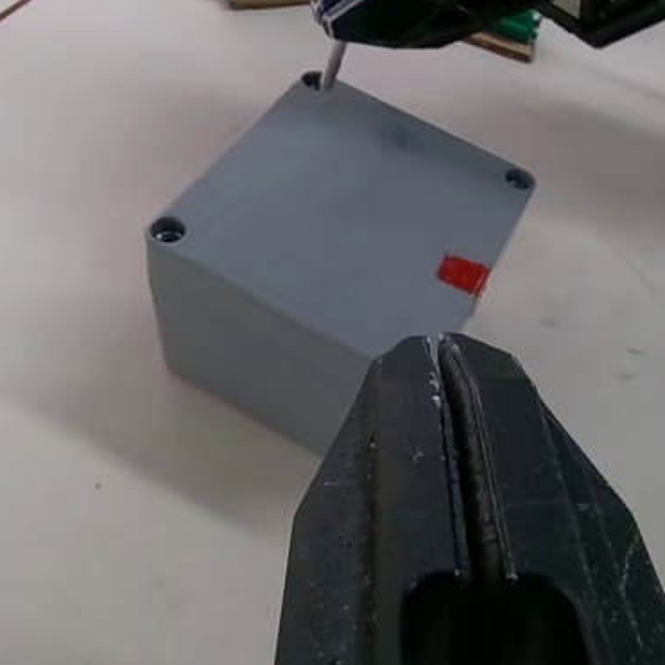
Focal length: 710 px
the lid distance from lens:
171 millimetres
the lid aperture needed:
69 millimetres
